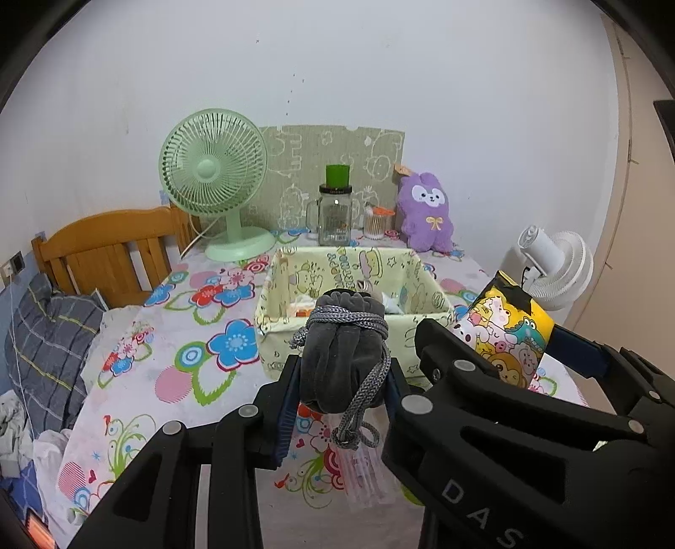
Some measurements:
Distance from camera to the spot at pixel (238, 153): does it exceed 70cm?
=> nope
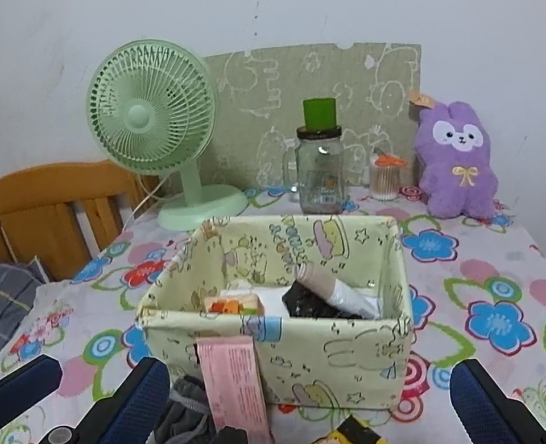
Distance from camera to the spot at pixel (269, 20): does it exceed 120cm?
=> nope
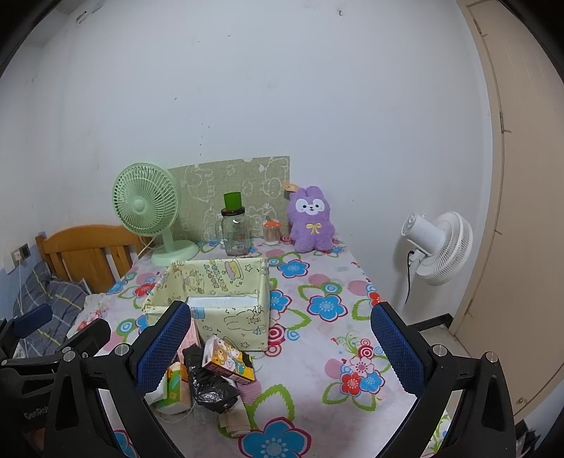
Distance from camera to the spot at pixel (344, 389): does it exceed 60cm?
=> nope
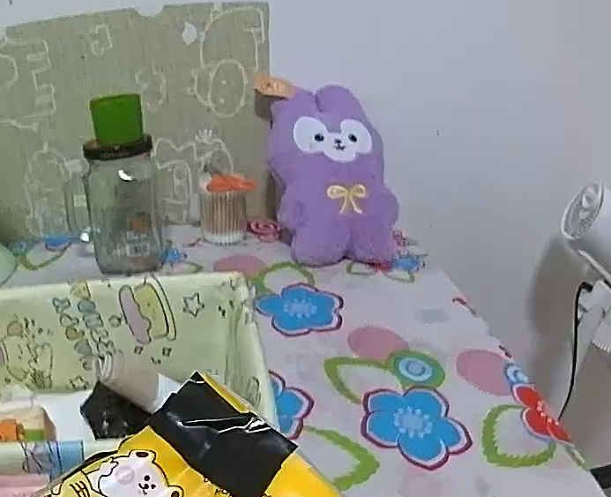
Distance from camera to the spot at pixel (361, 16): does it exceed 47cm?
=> yep
